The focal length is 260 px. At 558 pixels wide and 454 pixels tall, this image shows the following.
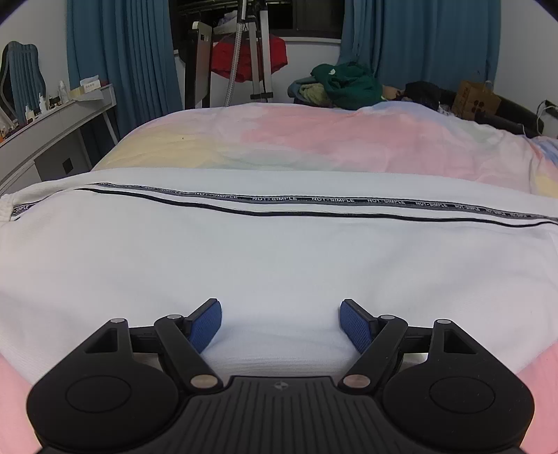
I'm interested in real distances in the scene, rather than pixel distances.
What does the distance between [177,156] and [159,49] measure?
5.257 feet

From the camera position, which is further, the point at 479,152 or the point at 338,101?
the point at 338,101

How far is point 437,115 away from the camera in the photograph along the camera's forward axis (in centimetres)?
55.3

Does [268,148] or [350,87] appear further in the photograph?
[350,87]

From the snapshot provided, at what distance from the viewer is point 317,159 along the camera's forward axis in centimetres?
40.6

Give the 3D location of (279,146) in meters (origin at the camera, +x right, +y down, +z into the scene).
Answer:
(-0.006, -0.166, 0.426)

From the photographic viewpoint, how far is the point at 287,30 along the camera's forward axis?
1.356 meters

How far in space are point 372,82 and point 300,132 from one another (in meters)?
1.202

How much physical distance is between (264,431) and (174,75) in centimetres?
196.8

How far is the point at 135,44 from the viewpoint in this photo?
1.186 m

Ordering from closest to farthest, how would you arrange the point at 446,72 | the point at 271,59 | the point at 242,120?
1. the point at 242,120
2. the point at 271,59
3. the point at 446,72

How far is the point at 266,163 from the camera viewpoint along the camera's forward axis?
1.261ft

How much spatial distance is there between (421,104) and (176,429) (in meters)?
1.664

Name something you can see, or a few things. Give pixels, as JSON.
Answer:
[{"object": "white garment", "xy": [279, 265]}]

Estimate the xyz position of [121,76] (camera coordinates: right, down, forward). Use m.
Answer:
(-1.150, -1.195, 1.309)

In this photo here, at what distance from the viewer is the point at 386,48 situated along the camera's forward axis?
132.7cm

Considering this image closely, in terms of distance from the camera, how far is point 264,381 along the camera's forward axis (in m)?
0.062

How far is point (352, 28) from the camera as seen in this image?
123.2 cm
